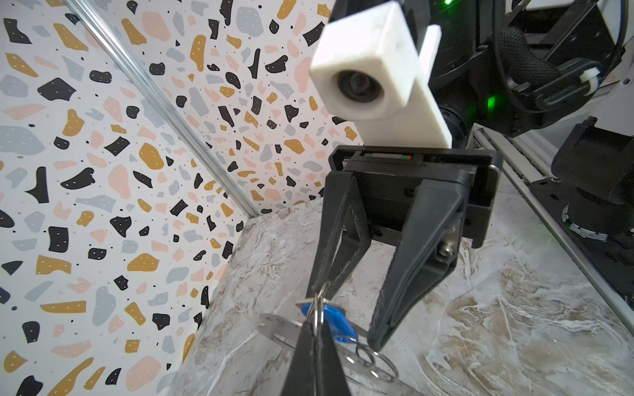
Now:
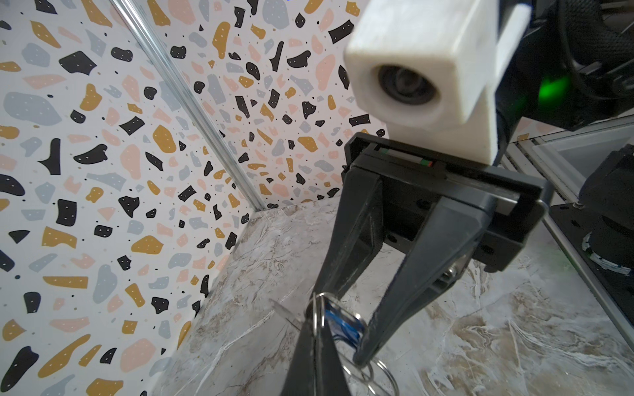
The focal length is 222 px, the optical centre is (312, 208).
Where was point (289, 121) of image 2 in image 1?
[274, 125]
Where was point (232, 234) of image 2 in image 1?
[228, 243]
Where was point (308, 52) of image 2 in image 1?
[285, 57]
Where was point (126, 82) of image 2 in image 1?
[107, 104]
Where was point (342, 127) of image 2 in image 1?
[326, 127]
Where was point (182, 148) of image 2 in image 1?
[170, 163]
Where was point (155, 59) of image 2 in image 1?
[134, 78]
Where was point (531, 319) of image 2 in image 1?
[519, 293]
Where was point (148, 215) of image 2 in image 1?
[141, 233]
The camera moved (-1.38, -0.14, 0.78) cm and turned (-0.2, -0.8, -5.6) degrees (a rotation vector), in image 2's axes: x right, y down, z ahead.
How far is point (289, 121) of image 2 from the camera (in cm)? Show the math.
Same point in image 1: (274, 125)
Lens distortion: small
With the camera's turn undone = (274, 125) rotated by (0.2, 0.8, 5.6) degrees = (285, 121)
Disparity in x = 285 - 289 = -4 px, too small to triangulate
Estimated depth ≈ 62.5 cm
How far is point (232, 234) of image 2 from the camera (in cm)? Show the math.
Same point in image 1: (228, 243)
Lens distortion: small
With the camera's turn undone = (228, 243) rotated by (0.2, 0.8, 5.6) degrees = (229, 234)
Disparity in x = 229 - 232 = -3 px, too small to triangulate
Estimated depth ≈ 72.9 cm
